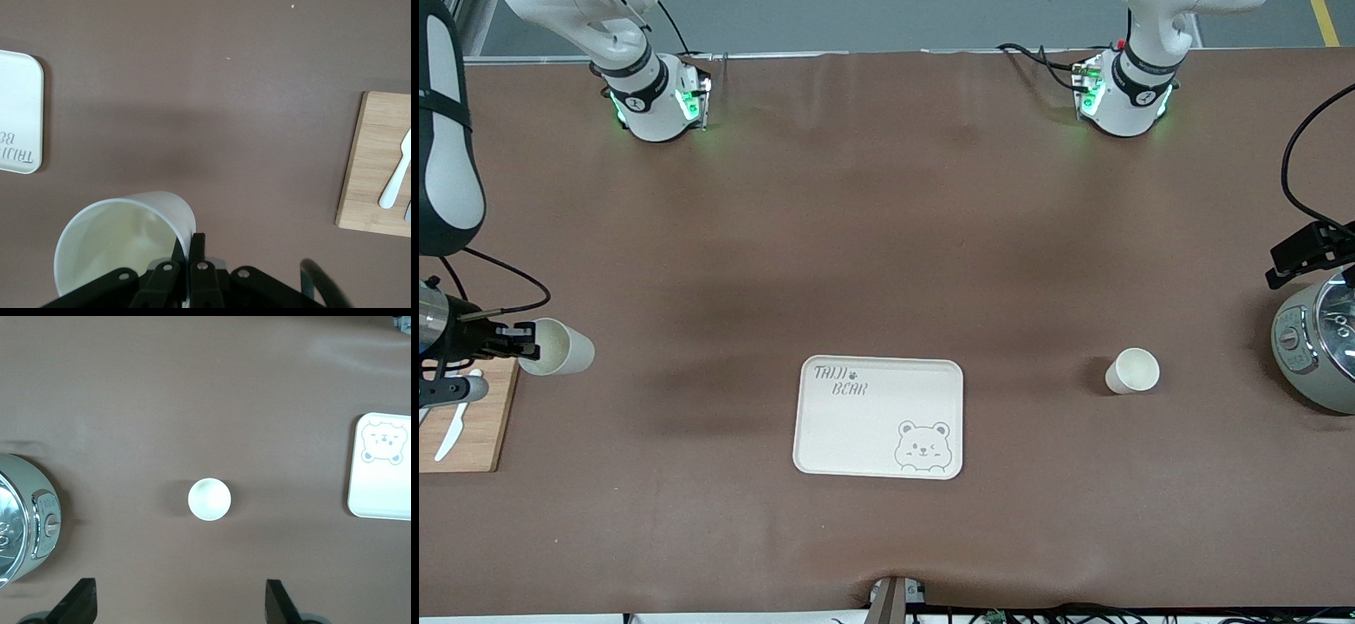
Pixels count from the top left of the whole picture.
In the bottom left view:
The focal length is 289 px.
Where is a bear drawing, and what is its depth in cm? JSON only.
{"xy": [385, 441], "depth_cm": 61.0}
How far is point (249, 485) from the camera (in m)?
0.605
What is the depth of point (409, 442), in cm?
61.3
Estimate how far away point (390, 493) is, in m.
0.618
